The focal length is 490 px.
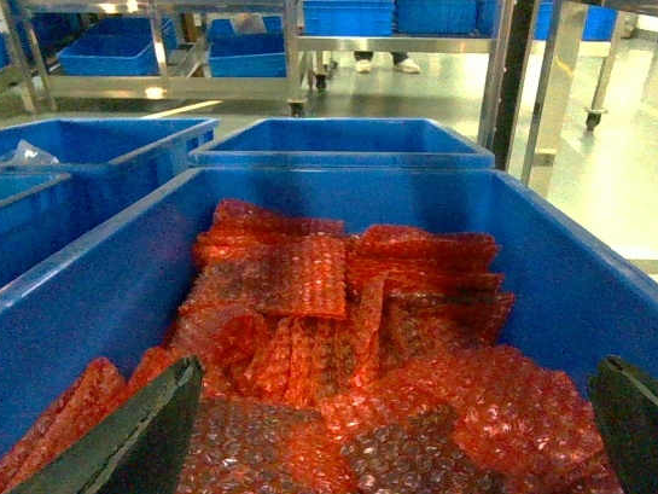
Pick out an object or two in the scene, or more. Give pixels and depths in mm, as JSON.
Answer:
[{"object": "red bubble bags", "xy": [316, 325], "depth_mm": 384}]

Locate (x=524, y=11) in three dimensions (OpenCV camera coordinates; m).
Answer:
(0.285, -0.344, 0.702)

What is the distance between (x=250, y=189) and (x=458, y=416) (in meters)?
0.366

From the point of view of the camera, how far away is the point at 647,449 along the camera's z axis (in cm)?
8.1

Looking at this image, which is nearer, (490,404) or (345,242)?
(490,404)

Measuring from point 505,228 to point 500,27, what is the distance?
0.409 m

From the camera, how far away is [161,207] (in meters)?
0.423

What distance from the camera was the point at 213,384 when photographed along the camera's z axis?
0.293m

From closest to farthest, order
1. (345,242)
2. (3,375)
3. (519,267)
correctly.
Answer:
(3,375) < (519,267) < (345,242)

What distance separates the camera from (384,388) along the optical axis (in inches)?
11.30

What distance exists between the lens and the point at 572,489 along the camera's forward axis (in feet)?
0.738

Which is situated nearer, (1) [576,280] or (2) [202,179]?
(1) [576,280]

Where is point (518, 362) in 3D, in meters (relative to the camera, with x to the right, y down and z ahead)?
(0.116, 0.071, 0.291)

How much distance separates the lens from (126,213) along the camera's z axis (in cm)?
38.4

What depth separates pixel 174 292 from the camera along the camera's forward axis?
0.434 meters

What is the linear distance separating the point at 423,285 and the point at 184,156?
512 mm

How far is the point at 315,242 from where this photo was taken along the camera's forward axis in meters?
0.475

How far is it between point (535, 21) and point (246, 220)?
1.752 feet
